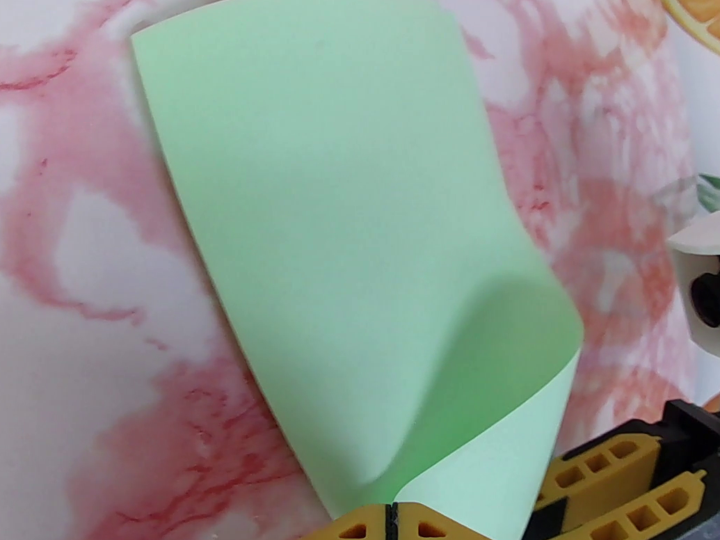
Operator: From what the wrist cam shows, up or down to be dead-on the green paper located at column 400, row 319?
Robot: up
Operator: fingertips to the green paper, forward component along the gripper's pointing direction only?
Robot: 3 centimetres
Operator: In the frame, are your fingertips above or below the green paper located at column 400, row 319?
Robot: below
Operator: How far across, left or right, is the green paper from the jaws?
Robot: right 1 centimetre
